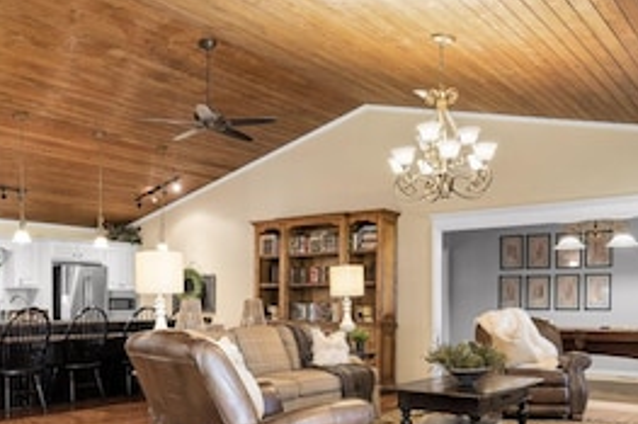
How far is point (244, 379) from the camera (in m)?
3.297
